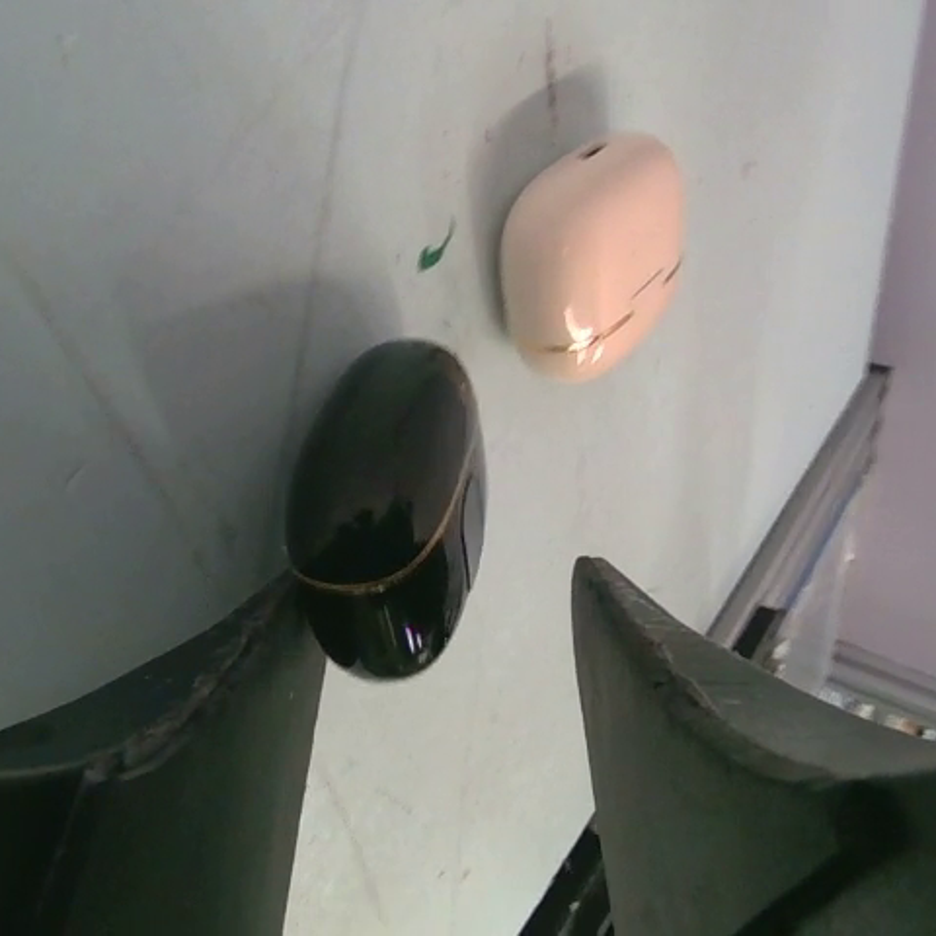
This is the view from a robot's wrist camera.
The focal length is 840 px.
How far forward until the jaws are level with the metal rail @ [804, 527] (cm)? Approx. 20.1 centimeters.
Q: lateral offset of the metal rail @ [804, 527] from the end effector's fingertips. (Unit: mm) 211 millimeters right.
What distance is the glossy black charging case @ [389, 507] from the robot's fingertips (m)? Approx. 0.034 meters.
